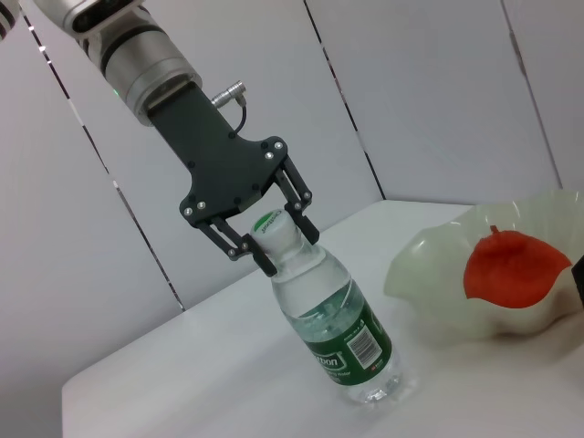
Q1. i need the depth for the point at column 44, row 407
Tell me briefly.
A1. Looks like 0.821 metres.

Q2. i need the depth for the point at column 57, row 204
Tell me briefly.
A2. Looks like 0.809 metres.

Q3. i need the depth for the point at column 561, row 284
Tell me briefly.
A3. Looks like 0.405 metres.

Q4. i need the depth for the point at column 405, row 386
Tell me briefly.
A4. Looks like 0.456 metres.

Q5. i need the depth for the point at column 437, row 235
Tell me briefly.
A5. Looks like 0.587 metres.

